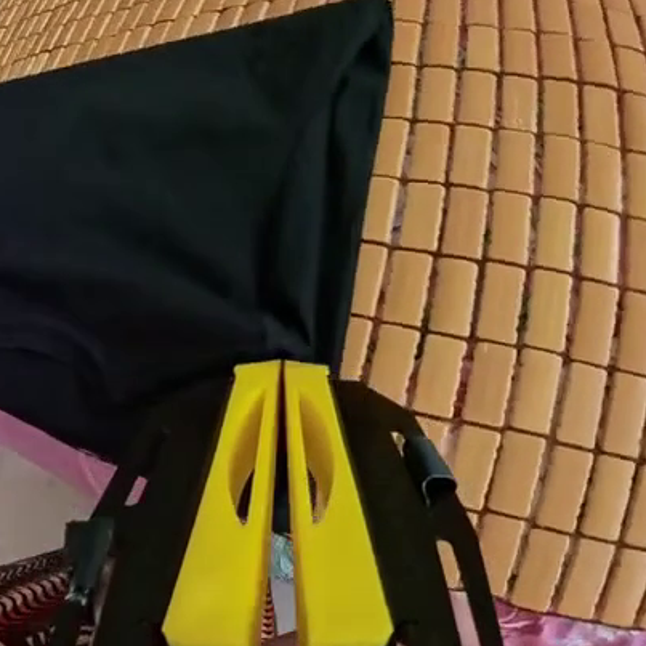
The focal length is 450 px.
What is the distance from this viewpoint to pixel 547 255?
0.207 metres

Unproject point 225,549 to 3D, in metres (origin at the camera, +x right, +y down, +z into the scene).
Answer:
(-0.016, 0.037, 0.066)

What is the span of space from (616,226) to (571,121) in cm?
6.5

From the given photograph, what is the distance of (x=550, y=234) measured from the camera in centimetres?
20.8

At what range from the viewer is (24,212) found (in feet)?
0.987

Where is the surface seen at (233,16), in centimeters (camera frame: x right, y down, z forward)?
(-6.4, -23.9, 30.2)

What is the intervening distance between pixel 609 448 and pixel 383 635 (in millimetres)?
179

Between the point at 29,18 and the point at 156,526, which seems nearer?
the point at 156,526

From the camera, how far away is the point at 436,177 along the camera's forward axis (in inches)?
9.04

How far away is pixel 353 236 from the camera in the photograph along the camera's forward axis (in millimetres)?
230

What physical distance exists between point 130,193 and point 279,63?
13.1cm

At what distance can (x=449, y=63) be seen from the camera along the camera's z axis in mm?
241

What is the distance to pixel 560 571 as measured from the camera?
17.6 centimetres

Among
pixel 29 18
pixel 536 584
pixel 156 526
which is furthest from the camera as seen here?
pixel 29 18

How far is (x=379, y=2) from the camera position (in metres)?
0.255

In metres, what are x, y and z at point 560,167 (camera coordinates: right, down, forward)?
(0.125, -0.083, 0.213)

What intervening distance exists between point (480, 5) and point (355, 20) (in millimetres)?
83

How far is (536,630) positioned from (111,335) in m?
0.292

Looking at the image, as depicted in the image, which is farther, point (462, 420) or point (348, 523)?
point (462, 420)

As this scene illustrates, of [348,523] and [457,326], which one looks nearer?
[348,523]

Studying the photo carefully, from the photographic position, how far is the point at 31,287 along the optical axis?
28.4cm

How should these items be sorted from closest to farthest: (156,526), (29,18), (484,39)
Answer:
(156,526)
(484,39)
(29,18)

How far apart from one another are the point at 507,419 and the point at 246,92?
0.248 meters
